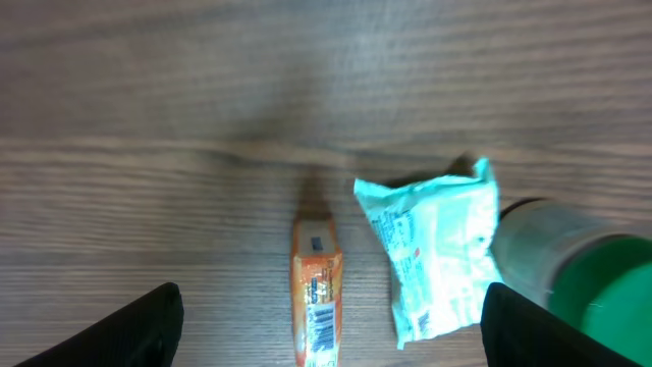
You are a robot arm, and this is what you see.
What's the fingertip-to-target distance if the target is the small orange bar located at <318, 296>?
A) 7cm B) 11cm
A)
